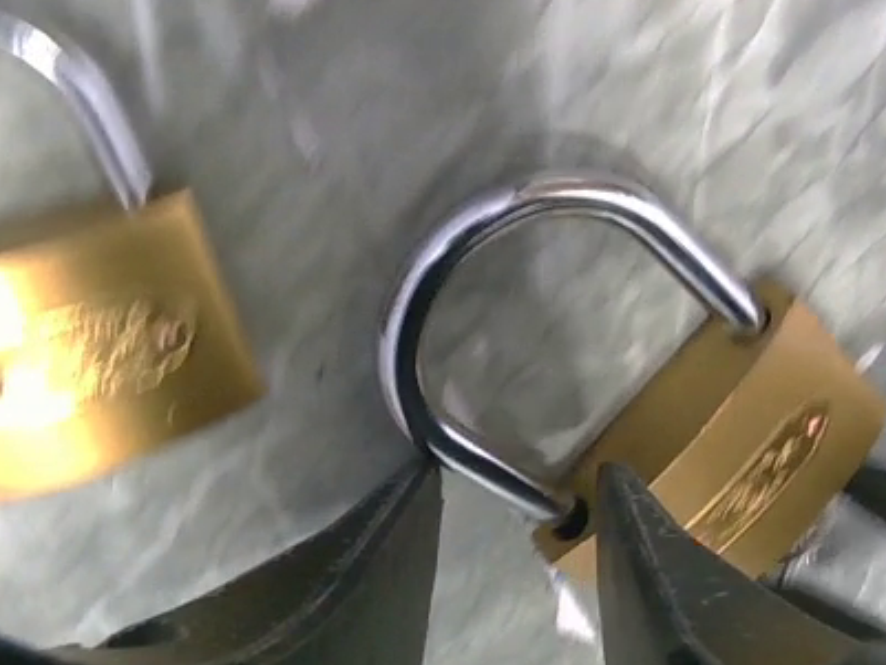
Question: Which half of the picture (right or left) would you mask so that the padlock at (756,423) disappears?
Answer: right

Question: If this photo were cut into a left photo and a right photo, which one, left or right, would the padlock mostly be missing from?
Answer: left

